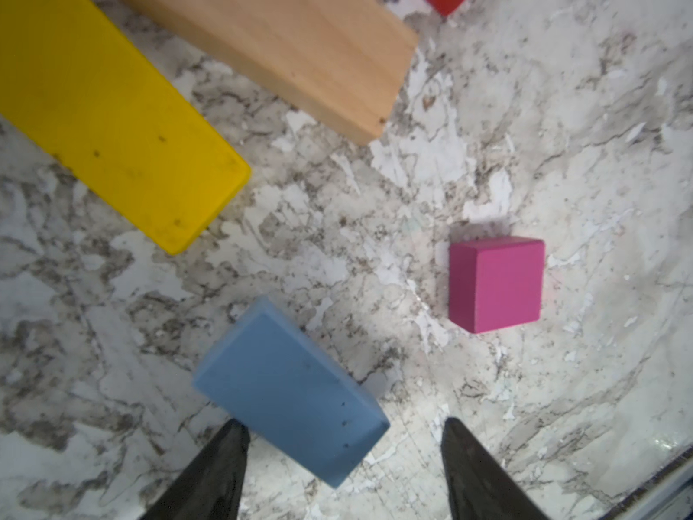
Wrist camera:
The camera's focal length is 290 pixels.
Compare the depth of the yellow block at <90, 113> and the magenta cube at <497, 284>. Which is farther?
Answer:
the magenta cube
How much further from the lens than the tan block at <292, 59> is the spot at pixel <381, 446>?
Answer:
approximately 1.8in
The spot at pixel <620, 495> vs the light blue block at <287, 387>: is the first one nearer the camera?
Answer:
nope
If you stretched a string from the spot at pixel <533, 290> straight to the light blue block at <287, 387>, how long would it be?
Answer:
approximately 3.7in
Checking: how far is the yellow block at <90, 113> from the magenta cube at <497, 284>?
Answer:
approximately 4.9in
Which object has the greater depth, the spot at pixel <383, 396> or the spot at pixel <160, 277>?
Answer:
the spot at pixel <383, 396>
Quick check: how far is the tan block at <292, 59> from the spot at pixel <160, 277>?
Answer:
approximately 2.7in
